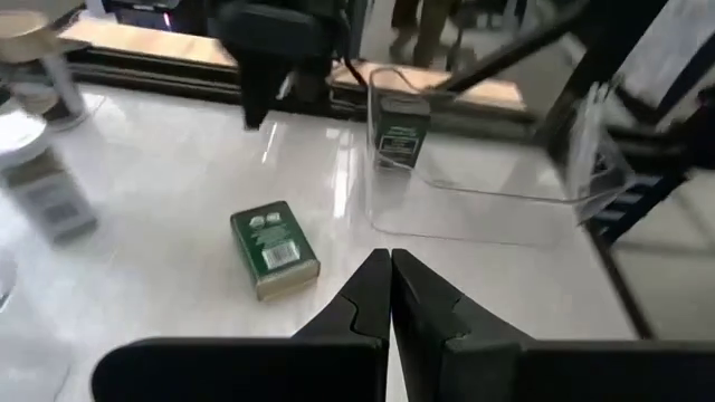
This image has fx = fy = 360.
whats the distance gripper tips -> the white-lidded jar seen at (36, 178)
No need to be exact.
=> 32 cm.
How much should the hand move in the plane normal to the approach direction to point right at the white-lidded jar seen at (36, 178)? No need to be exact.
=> Left 27 cm, down 2 cm.
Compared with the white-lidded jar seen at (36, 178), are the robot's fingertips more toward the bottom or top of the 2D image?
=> Bottom.
